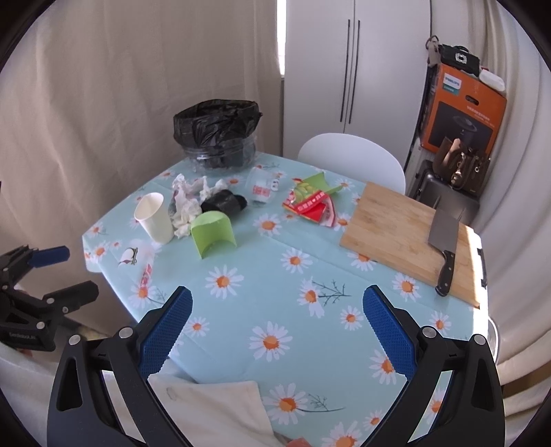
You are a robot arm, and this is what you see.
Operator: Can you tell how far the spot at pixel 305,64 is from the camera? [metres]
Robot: 1.149
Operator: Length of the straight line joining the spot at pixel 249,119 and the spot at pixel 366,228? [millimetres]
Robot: 384
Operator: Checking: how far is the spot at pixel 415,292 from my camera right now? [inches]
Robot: 12.4
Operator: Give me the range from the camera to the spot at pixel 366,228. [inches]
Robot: 16.1
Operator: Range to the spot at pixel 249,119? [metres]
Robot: 0.490
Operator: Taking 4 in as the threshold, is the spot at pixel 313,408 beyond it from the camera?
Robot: Yes.
